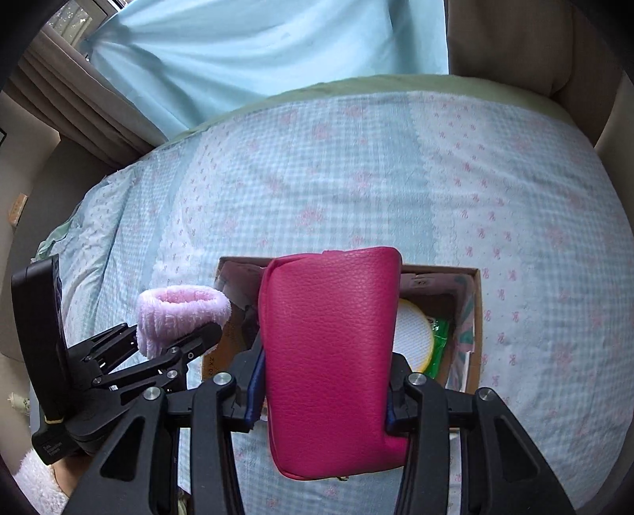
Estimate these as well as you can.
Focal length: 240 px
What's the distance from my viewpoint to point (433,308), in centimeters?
29.7cm
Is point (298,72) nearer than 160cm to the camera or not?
Yes
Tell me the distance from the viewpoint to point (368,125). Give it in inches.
16.7in
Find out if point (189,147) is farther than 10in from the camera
Yes
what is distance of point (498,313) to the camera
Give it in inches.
10.5in
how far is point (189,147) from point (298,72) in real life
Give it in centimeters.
47.3cm
